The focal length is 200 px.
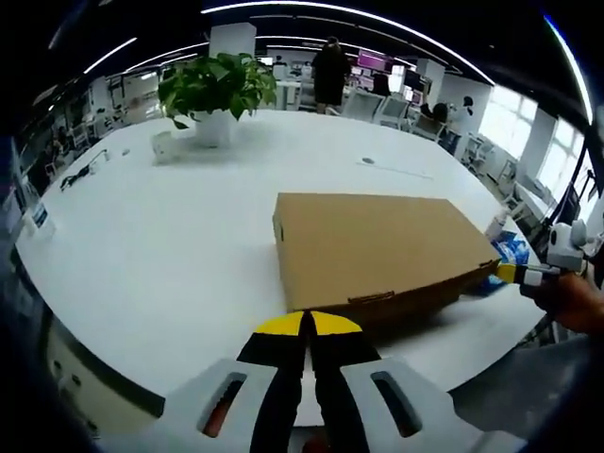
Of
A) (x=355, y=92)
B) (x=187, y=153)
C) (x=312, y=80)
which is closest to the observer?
(x=187, y=153)

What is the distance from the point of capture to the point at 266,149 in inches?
21.51

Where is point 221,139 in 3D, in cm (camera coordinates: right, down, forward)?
(-26.5, -25.7, 51.9)

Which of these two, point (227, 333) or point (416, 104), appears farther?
point (416, 104)

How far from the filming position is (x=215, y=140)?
51.5 centimetres

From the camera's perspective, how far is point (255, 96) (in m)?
0.471

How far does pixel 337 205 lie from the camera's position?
225 mm

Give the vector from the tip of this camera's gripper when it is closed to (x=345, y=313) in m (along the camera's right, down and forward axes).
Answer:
(0.030, 0.017, 0.014)

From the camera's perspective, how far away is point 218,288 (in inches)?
9.15

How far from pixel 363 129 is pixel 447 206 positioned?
0.722 metres

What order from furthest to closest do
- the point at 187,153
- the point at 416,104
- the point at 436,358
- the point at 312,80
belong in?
the point at 416,104 > the point at 312,80 > the point at 187,153 > the point at 436,358

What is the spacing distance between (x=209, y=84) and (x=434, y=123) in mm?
3061

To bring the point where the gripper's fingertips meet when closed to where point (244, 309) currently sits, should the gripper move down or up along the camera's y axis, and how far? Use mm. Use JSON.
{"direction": "down", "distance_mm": 53}

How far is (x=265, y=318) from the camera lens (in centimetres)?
21.5

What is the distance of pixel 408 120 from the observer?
98.25 inches

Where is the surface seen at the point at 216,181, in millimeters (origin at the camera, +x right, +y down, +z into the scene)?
(-206, -95, 402)

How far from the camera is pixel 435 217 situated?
0.766 ft

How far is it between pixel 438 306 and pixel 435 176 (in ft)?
1.720

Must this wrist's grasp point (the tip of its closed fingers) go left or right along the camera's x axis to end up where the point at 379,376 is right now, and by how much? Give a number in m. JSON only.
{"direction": "right", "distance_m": 0.028}

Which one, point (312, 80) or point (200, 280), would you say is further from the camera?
point (312, 80)

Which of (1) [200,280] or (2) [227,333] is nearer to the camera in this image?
(2) [227,333]

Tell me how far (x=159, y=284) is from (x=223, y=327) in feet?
0.390

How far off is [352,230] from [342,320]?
0.106 m

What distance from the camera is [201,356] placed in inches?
6.52

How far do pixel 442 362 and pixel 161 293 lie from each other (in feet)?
1.303

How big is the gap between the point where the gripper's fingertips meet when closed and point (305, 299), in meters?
0.002

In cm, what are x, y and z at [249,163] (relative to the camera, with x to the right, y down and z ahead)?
(-15.1, -15.4, 47.3)
